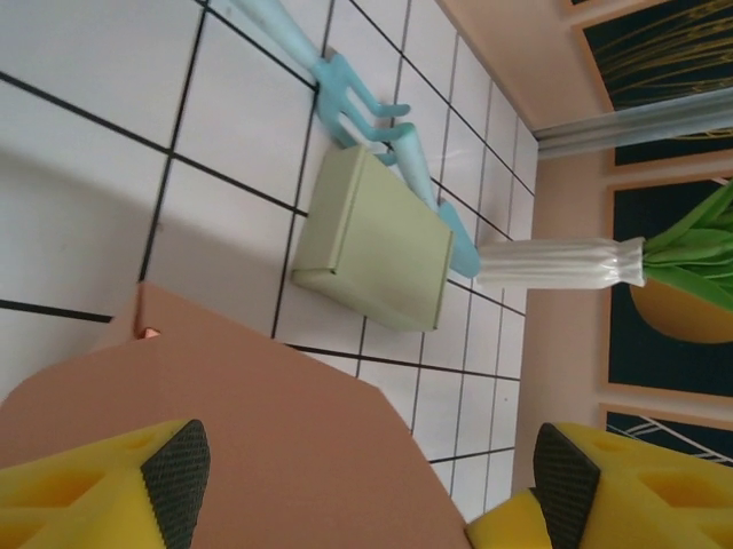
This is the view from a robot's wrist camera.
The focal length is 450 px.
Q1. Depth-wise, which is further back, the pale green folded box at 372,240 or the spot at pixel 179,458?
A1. the pale green folded box at 372,240

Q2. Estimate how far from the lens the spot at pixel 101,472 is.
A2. 7.0 centimeters

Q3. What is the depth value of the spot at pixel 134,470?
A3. 6.9 centimeters

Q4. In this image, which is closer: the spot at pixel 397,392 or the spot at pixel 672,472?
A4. the spot at pixel 672,472

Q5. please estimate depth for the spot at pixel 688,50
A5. 57.6 centimeters

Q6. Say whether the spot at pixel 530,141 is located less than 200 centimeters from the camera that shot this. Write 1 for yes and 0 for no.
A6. 1

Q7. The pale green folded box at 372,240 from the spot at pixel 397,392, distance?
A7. 17.3 centimeters

